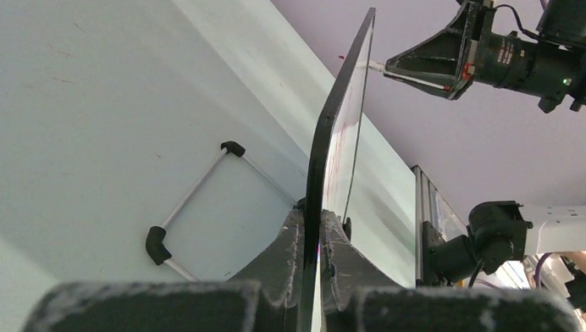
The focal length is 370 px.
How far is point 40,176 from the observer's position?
228 millimetres

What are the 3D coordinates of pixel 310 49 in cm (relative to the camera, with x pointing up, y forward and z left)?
(23.5, 74.1, -3.7)

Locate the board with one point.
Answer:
(342, 130)

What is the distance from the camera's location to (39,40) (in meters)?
0.285

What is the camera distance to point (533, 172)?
2.449 ft

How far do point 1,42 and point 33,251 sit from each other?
153 mm

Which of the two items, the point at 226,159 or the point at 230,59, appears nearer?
the point at 226,159

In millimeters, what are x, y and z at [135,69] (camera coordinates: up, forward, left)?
(88, 341, 142)

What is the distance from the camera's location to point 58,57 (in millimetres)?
288

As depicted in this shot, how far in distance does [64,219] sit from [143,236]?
0.048 metres

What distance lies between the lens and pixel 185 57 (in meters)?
0.406

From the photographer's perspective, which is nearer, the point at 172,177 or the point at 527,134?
the point at 172,177

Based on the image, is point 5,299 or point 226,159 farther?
point 226,159

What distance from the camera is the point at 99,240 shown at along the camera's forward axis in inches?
9.10

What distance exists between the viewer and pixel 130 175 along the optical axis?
0.899 feet

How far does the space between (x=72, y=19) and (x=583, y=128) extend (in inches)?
33.32

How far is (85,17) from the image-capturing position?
0.333m

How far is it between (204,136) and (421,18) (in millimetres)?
534
